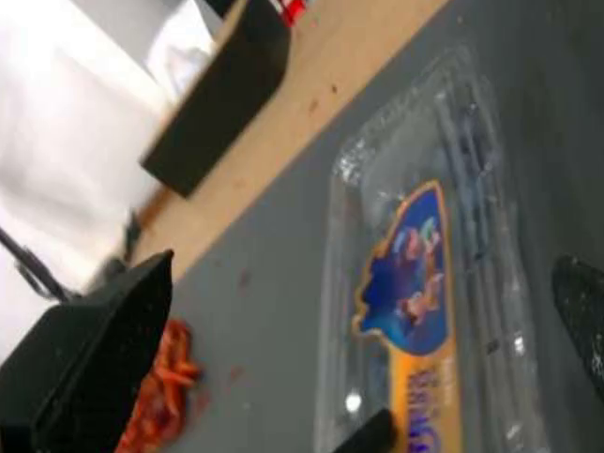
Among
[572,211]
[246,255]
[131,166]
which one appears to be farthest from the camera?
[131,166]

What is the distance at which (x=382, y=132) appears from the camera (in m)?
0.338

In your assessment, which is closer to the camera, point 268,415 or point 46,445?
point 46,445

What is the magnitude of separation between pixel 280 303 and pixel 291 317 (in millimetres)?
21

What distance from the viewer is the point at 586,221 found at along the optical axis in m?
0.188

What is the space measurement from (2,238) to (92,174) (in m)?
0.168

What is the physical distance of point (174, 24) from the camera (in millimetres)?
596

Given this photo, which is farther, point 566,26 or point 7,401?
point 566,26

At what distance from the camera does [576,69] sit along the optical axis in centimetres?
22.6

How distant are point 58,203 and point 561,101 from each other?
86.7 centimetres

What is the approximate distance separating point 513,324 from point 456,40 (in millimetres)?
182

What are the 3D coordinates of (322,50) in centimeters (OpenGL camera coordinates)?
(2.3, 14.8, -51.4)

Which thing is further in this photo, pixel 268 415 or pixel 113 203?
pixel 113 203

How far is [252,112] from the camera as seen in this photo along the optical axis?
591 mm

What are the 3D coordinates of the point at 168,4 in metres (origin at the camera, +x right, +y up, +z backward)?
(-0.225, 0.282, -0.789)

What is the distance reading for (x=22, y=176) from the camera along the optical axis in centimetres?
83.4

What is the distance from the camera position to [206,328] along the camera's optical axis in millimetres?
439

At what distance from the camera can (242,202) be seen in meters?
0.507

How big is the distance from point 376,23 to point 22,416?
41.5cm

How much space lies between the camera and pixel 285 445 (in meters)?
0.279

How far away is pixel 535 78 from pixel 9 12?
69.7cm

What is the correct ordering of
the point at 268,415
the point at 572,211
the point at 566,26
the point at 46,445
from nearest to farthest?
the point at 46,445 < the point at 572,211 < the point at 566,26 < the point at 268,415

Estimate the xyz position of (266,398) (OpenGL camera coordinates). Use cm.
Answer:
(-2.4, -9.0, -31.6)
